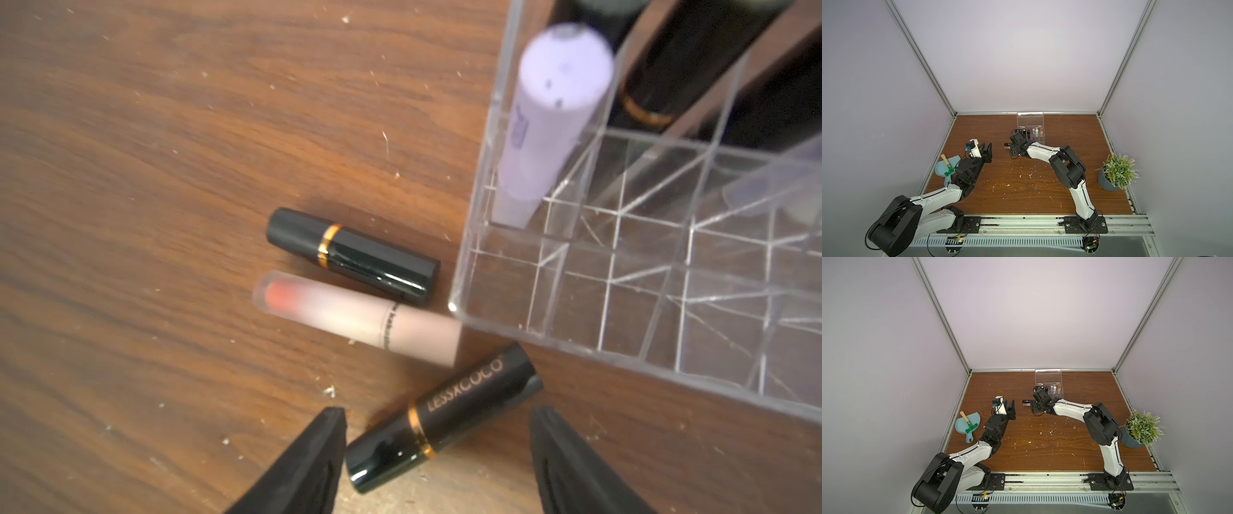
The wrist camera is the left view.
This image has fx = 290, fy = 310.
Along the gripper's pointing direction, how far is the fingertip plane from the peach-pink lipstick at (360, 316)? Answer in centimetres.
approx. 3.7 centimetres
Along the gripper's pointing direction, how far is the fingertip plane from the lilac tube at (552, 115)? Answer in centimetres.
approx. 0.9 centimetres
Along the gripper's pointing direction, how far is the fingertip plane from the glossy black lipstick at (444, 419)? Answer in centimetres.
approx. 1.0 centimetres
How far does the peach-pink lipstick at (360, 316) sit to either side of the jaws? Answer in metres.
0.028 metres left
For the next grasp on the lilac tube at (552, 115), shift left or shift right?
right
